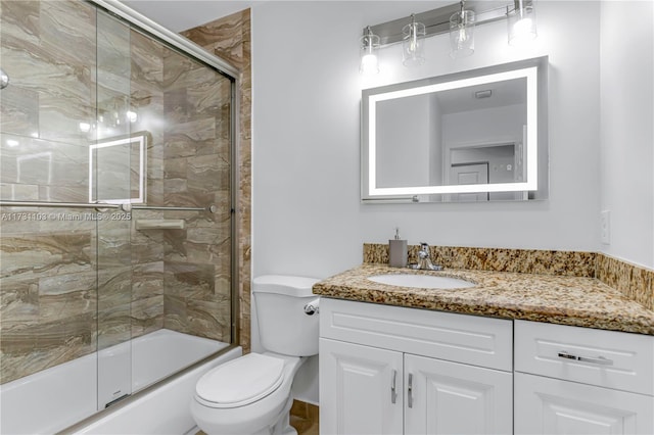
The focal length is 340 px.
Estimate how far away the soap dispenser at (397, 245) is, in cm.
159.1
